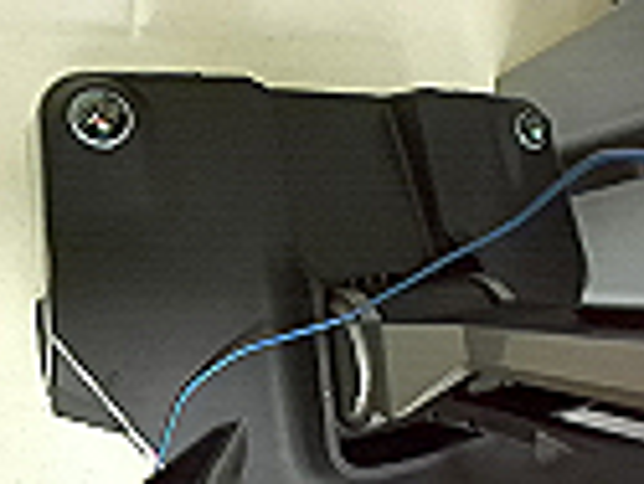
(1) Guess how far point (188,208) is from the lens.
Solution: It's 44.2 cm away.
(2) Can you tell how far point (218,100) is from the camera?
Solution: That's 47.5 cm.
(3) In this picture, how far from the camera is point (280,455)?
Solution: About 41.4 cm.
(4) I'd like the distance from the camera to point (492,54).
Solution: 104.1 cm or so.
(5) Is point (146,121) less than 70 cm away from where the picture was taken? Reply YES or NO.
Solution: YES
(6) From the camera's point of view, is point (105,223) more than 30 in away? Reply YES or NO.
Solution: NO
